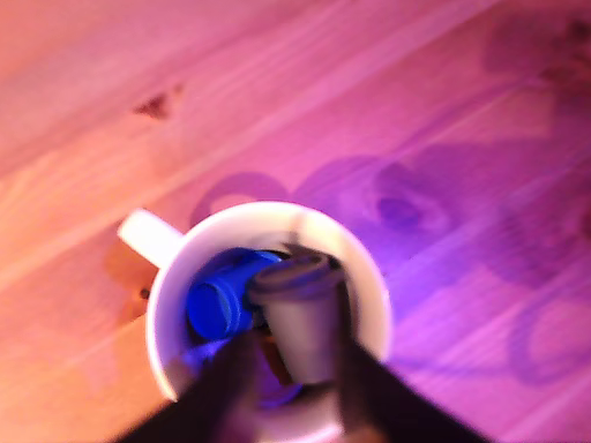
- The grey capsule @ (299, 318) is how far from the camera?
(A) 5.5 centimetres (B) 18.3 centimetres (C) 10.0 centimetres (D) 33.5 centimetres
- (B)
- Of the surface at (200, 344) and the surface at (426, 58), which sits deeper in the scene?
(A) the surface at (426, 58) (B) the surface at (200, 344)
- (A)
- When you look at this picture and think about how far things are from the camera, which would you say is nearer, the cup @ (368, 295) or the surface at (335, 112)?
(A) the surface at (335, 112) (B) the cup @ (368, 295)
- (B)
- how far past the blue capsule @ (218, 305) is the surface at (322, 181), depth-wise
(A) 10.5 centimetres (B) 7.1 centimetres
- (B)
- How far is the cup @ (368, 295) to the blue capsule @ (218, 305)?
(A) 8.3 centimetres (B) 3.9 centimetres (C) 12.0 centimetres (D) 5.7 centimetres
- (D)
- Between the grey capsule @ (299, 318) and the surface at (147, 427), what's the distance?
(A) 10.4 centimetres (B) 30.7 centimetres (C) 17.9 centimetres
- (A)
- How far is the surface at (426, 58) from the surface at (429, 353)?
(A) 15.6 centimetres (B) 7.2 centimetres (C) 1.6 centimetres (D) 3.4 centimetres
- (A)
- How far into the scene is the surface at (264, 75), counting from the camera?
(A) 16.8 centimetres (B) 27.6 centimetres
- (B)
